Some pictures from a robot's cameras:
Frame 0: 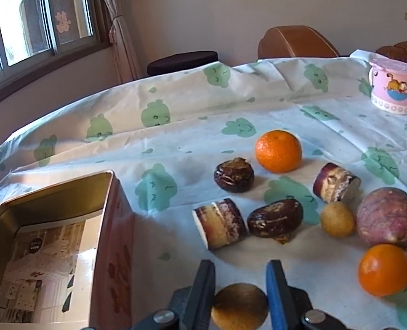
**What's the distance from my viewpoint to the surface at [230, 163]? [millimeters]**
237 millimeters or so.

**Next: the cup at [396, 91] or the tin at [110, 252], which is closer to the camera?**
It's the tin.

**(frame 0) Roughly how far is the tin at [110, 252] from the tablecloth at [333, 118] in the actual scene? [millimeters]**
About 333 millimeters, straight-line.

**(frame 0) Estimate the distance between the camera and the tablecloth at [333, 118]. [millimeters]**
336 millimeters from the camera.

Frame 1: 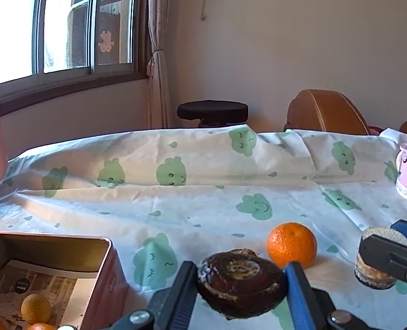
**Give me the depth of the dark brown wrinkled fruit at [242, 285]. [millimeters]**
The depth is 96 millimeters.

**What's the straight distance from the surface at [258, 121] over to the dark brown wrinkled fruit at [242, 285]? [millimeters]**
They're about 2481 millimeters apart.

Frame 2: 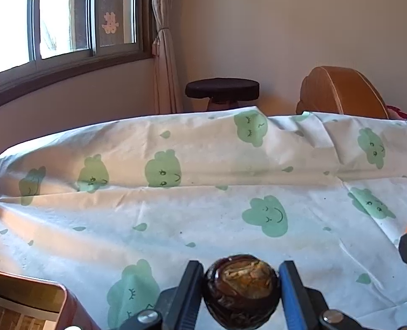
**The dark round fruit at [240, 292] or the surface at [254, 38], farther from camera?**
The surface at [254, 38] is further away.

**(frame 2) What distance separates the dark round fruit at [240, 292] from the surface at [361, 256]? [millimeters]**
About 149 millimeters.

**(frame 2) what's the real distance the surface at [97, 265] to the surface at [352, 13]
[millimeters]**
Around 2544 millimeters, point to point.

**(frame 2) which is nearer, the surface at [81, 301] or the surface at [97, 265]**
That would be the surface at [81, 301].

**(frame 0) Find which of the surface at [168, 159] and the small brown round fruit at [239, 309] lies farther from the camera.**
I think the surface at [168, 159].

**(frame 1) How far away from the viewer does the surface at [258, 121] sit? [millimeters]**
That's 2473 millimeters.

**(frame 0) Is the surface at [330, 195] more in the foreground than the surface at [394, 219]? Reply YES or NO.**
NO

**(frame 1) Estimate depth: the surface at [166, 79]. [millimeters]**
About 2316 millimeters from the camera.

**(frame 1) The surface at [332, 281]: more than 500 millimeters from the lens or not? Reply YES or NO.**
NO

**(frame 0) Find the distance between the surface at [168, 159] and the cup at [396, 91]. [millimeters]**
It comes to 376 millimeters.

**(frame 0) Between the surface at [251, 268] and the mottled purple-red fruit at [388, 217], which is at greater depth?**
The surface at [251, 268] is more distant.

